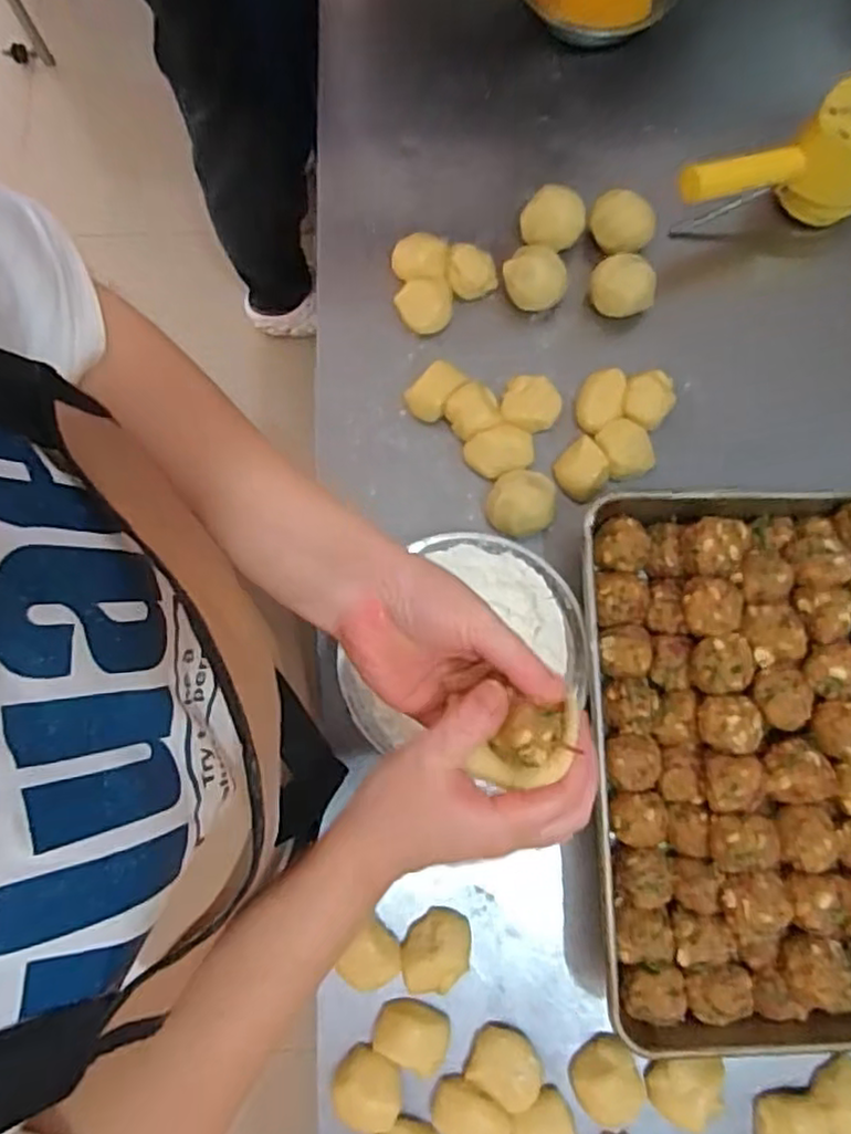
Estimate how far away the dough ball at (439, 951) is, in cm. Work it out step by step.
Edge pixels: (436, 907), (436, 994)
Actual size ≈ 6.8 cm
Size in pixels = 994 − 907 = 87 px
Focal length ≈ 730 px
Distance from the camera = focal length × actual size / size in pixels = 730 × 6.8 / 87 = 57.1 cm
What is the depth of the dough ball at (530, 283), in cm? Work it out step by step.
Edge pixels: (534, 245), (534, 314)
Actual size ≈ 6.3 cm
Size in pixels = 314 − 245 = 69 px
Distance from the camera = focal length × actual size / size in pixels = 730 × 6.3 / 69 = 66.7 cm
